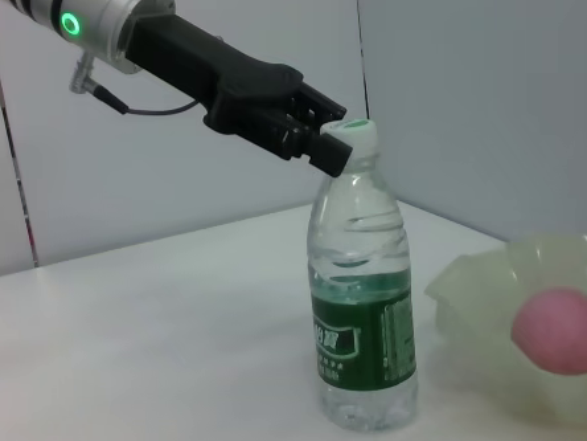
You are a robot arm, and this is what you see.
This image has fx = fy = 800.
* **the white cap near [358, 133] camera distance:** 43.8 cm
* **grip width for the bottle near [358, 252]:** 5.7 cm
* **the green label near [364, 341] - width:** 5.6 cm
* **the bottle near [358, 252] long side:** 18.2 cm
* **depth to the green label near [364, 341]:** 45.2 cm
